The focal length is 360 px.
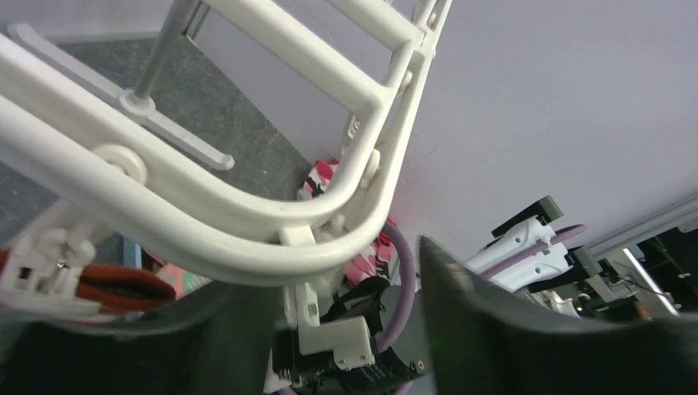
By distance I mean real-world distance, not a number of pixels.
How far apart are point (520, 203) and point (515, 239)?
48.6 centimetres

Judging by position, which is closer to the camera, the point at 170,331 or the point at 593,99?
the point at 170,331

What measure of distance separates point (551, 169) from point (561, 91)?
0.533 feet

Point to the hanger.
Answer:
[272,222]

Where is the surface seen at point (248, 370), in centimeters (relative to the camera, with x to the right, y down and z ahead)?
(-2.8, 4.5, 9.3)

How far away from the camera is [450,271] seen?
0.334 feet

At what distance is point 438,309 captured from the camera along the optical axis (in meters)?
0.106

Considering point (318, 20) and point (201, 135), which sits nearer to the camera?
point (201, 135)

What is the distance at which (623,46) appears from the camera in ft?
2.042

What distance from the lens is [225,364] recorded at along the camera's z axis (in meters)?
0.077

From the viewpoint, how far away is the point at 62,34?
60.2 cm

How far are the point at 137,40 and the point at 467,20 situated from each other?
2.179 ft

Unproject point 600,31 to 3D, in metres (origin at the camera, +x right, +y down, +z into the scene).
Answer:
(0.435, -0.295, 0.623)

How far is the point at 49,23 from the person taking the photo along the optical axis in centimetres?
57.7

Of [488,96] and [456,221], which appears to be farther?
[456,221]

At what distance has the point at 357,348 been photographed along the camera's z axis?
0.213m

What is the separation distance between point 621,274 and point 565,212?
0.350 metres

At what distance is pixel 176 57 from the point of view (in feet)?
2.545

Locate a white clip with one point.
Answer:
(41,267)
